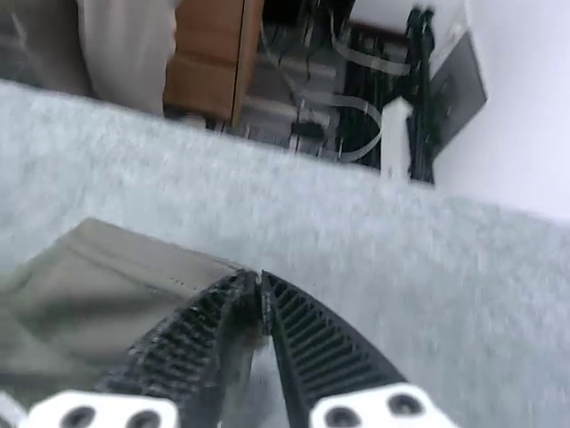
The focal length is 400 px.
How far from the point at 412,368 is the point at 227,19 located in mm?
737

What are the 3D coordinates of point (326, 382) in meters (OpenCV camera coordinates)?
(0.010, 0.036, 0.085)

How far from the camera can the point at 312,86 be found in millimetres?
1224

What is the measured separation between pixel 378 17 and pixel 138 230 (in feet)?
3.739

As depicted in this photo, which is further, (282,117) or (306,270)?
(282,117)

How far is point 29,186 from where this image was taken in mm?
293

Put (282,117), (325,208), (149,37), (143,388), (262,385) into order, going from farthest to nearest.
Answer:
1. (282,117)
2. (149,37)
3. (325,208)
4. (262,385)
5. (143,388)

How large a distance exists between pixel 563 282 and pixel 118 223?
1.077 ft

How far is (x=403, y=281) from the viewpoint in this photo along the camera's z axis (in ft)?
0.949

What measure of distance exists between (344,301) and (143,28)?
56.1 cm

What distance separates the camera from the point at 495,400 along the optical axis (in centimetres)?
26.3

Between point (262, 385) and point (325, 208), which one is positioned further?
point (325, 208)

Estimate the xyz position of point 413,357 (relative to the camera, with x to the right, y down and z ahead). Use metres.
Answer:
(0.088, 0.098, 0.268)

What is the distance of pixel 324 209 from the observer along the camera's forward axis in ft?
1.007

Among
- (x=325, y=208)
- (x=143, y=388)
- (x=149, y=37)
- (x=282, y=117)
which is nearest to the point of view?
(x=143, y=388)

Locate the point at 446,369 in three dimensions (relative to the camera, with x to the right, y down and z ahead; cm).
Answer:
(11.0, 10.6, 26.8)

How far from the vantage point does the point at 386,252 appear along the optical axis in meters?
0.297

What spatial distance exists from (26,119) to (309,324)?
31.4cm

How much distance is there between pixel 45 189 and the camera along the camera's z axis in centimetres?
29.4

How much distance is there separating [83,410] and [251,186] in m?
0.242

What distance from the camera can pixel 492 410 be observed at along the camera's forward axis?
0.856ft

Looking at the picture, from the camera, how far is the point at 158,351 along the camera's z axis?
0.298 ft
